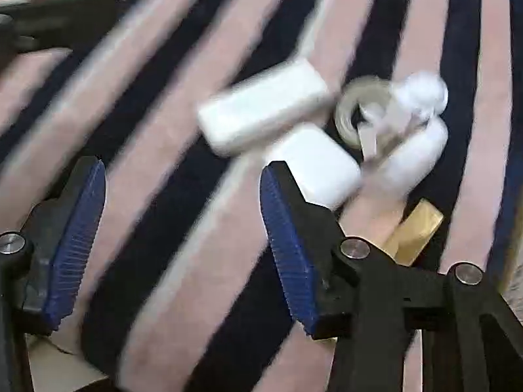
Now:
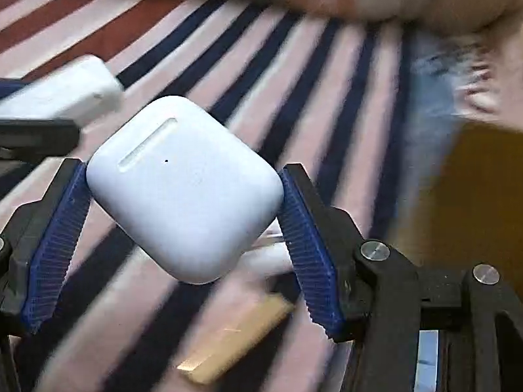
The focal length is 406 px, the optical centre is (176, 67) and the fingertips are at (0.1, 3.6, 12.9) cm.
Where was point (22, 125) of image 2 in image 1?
[45, 7]
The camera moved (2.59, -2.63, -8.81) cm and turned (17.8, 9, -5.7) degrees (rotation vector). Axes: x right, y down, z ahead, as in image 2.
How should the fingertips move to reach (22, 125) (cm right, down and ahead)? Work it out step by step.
In image 1: (45, 7)
Lens distortion: too large to triangulate
Depth by eye ~ 16.1 cm
Right of the camera ~ -6.5 cm
Down from the camera ~ 2.4 cm
From the fingertips = (right, down, depth) - fingertips = (-6.5, 2.4, 16.1) - (0.1, 3.6, 12.9) = (-6.6, -1.2, 3.2) cm
Between the fingers? no
